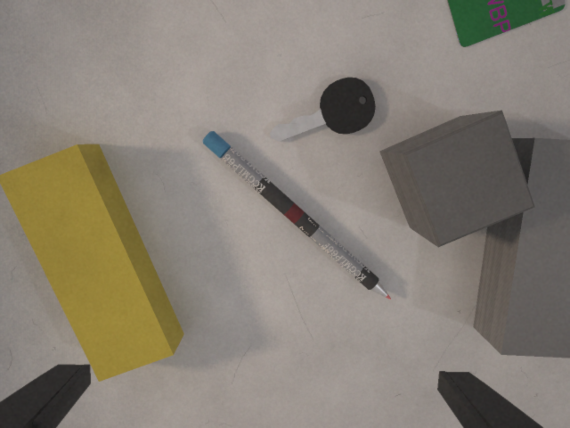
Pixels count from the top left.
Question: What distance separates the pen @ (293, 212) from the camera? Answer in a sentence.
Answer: The depth is 21.4 cm.

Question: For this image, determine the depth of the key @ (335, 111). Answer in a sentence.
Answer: I'd say 21.1 cm.

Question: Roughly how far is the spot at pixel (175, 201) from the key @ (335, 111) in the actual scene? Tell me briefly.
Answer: About 9.6 cm.

